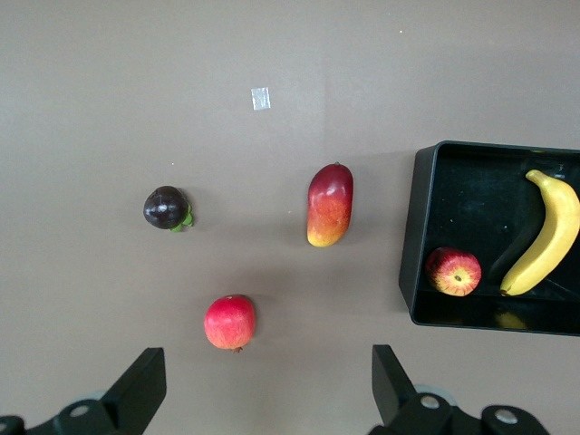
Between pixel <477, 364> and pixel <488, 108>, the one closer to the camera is pixel <488, 108>.
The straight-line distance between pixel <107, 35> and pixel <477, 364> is 76.7 centimeters.
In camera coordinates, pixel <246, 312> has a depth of 52.4 centimeters.
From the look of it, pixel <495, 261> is 54.9 centimeters from the camera.
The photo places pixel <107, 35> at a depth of 49.2 centimeters.
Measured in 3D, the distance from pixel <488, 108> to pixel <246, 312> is 46.1 centimeters.
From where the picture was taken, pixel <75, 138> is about 52.1 centimeters away.
